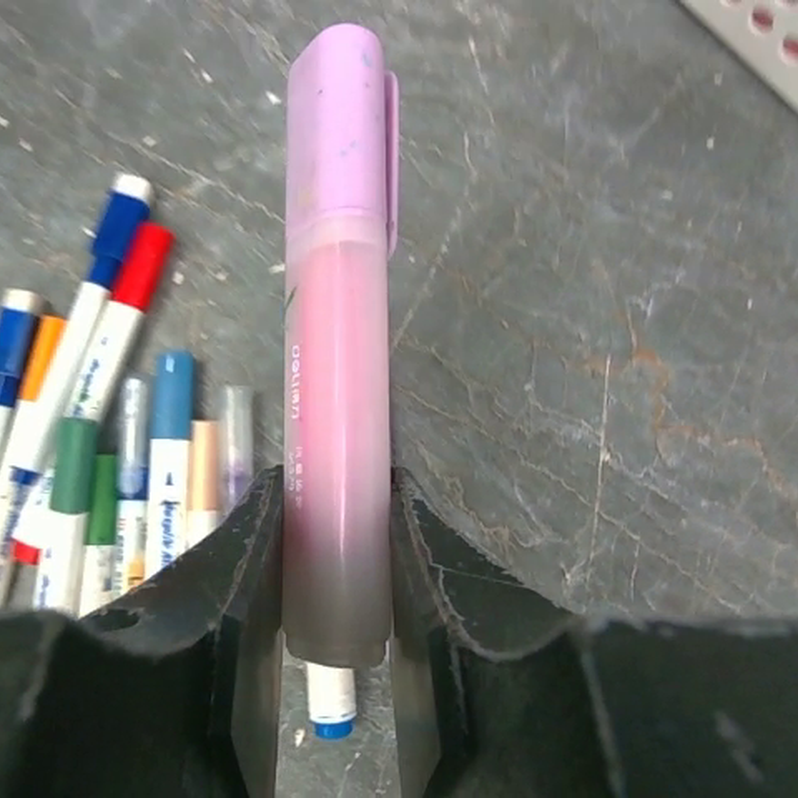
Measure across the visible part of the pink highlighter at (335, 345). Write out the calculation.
Physical size ≈ 1.8 cm
Endpoints: (286, 345), (387, 347)
Size in the image = √((387 - 286)² + (347 - 345)²) = 101 px
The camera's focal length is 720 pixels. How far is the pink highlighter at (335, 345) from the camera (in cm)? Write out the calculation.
Depth = focal length · physical size / size in the image = 720 · 1.8 / 101 = 12.8 cm
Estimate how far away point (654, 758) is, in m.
0.032
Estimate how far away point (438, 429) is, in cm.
25.4
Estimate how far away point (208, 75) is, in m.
0.267
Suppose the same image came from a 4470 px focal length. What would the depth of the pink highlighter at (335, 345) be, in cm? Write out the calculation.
Depth = focal length · physical size / size in the image = 4470 · 1.8 / 101 = 79.7 cm
